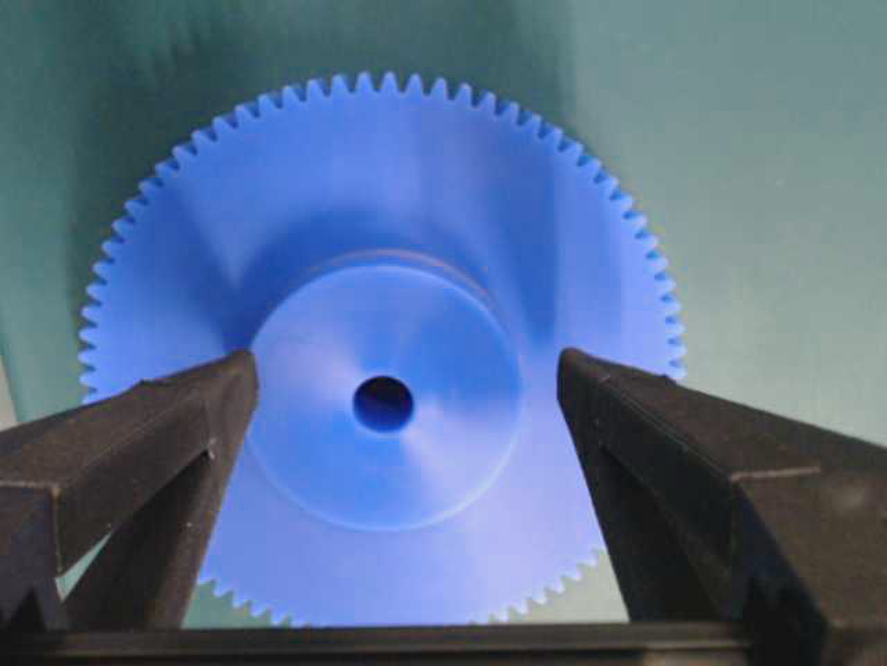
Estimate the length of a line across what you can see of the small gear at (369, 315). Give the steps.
Actual span: about 11.7 cm
Opposite edges: (236, 109), (544, 587)
Span in the image = sqrt((544 - 236)^2 + (587 - 109)^2) = 569 px
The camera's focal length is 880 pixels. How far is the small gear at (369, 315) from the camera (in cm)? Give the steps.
Depth = focal length * actual span / span in the image = 880 * 11.7 / 569 = 18.1 cm
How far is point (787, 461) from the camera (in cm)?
9.9
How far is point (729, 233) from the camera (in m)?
0.192
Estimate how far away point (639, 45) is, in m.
0.181
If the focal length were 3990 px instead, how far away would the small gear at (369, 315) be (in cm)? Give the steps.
Depth = focal length * actual span / span in the image = 3990 * 11.7 / 569 = 82.0 cm
